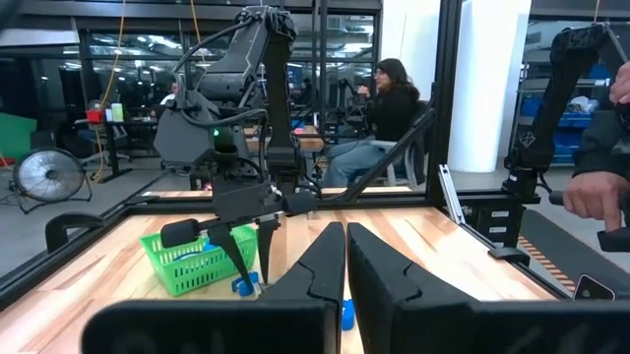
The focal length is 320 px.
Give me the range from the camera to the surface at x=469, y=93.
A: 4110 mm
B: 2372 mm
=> A
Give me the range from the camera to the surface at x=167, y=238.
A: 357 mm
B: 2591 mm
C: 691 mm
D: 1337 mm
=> A
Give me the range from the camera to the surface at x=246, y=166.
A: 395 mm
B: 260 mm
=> A
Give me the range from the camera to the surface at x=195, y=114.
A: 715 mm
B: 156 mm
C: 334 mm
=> C
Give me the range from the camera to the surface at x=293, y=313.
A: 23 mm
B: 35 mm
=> B
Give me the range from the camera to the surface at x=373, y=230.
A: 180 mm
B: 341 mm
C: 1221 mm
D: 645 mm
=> D
